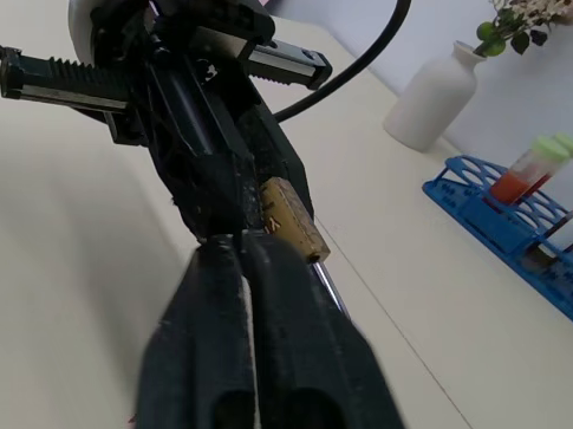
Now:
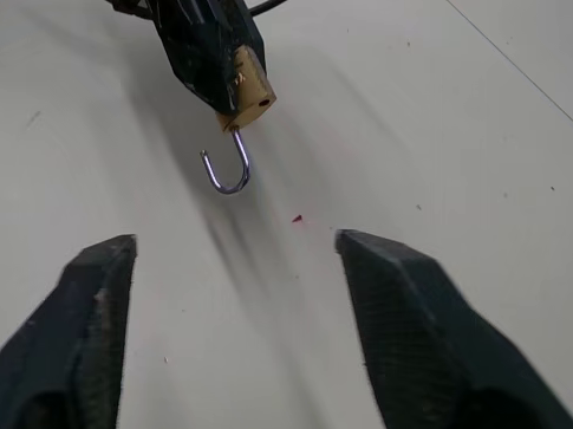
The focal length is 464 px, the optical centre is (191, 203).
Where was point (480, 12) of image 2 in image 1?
[319, 197]
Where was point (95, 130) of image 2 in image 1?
out of view
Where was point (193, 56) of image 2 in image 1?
moved
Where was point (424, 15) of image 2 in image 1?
hidden
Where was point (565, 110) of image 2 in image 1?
[381, 295]
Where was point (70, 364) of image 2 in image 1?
on the gripper
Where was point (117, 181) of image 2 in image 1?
out of view
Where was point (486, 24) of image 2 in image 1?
[323, 208]
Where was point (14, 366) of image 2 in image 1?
on the gripper
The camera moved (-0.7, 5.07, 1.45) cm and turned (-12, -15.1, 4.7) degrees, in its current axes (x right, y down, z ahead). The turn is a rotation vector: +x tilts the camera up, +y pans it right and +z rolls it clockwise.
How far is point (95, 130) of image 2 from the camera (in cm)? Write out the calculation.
Match in image 1: out of view, so can't triangulate
Depth by eye ≈ 26.0 cm
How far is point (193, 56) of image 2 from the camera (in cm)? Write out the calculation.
Match in image 1: it moved, so can't triangulate
Depth by eye ≈ 18.4 cm
